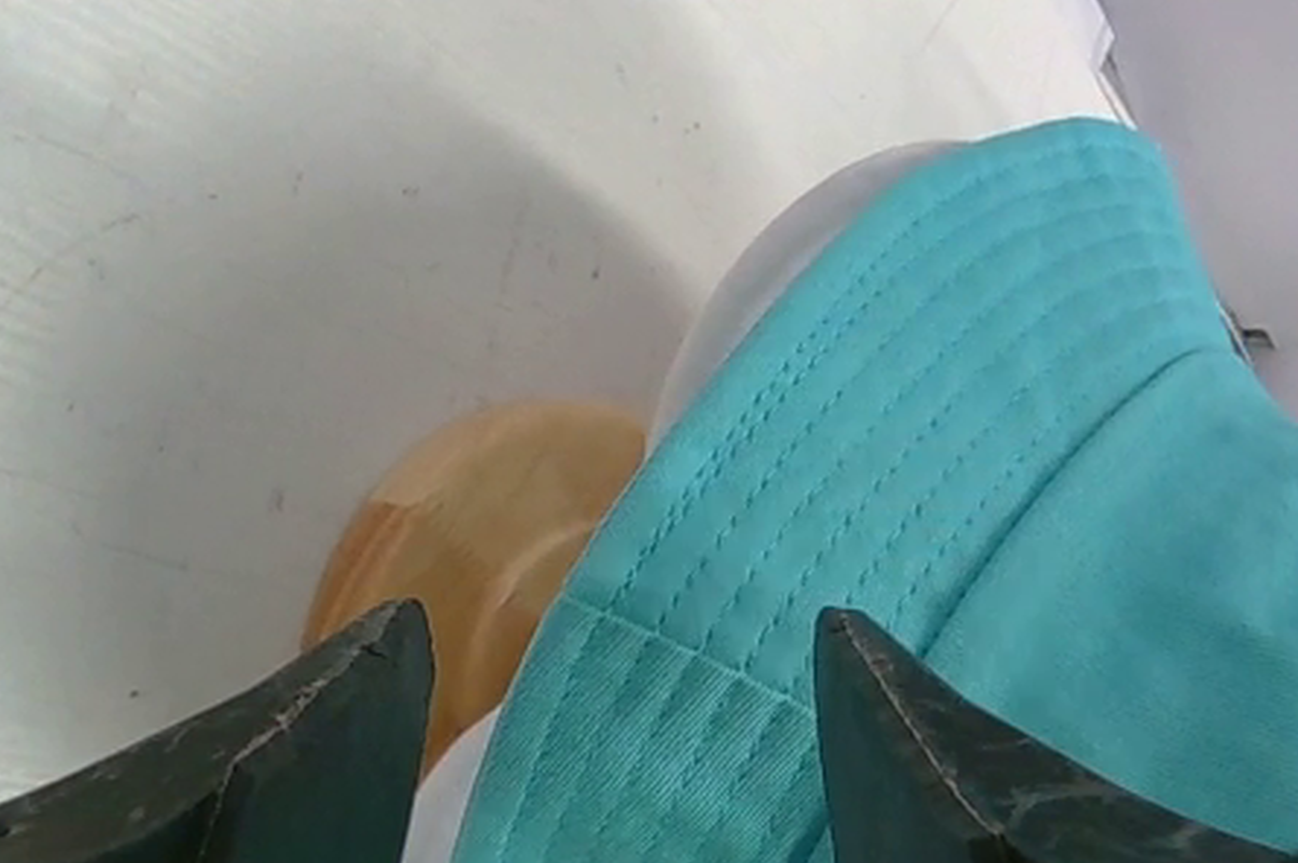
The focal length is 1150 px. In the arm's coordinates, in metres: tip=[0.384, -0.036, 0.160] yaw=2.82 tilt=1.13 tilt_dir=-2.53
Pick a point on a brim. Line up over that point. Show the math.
Brim: pixel (625, 785)
Spot straight below the gripper: (113, 553)
Offset right in the picture ≈ 0.014 m
Offset up in the picture ≈ -0.026 m
Picture right, in the arm's axes = (cos(yaw), sin(yaw)) = (cos(2.82), sin(2.82)) = (-0.949, 0.316)
Picture up, in the arm's axes = (-sin(yaw), cos(yaw)) = (-0.316, -0.949)
Move = offset right * picture right + offset up * picture up = 0.014 * (-0.949, 0.316) + (-0.026) * (-0.316, -0.949) = (-0.005, 0.029) m
Target = tip + move = (0.384, -0.036) + (-0.005, 0.029) = (0.379, -0.007) m
Distance to move = sqrt((-0.005)^2 + 0.029^2) = 0.029 m
Lined up before moving (within 0.02 m)? 0.029 >= 0.02, so no
